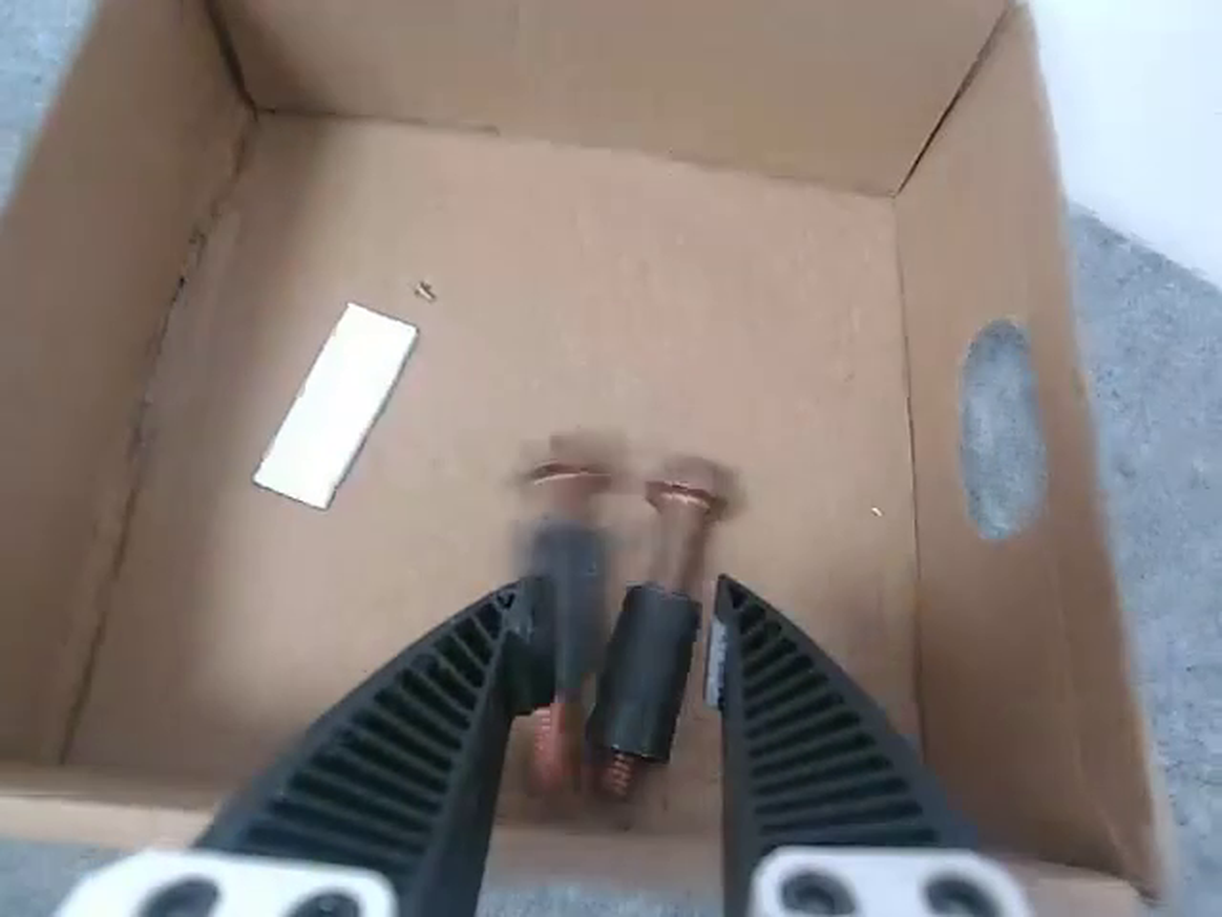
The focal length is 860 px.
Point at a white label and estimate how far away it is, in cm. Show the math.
Location: (337, 404)
Edges: (287, 498), (386, 315)
Apparent size = sqrt((386 - 287)^2 + (498 - 315)^2) = 208 px
Real size ≈ 5.2 cm
Distance = focal length * real size / apparent size = 860 * 5.2 / 208 = 21.5 cm
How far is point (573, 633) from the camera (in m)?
0.193
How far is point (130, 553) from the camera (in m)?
0.189
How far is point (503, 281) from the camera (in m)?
0.227
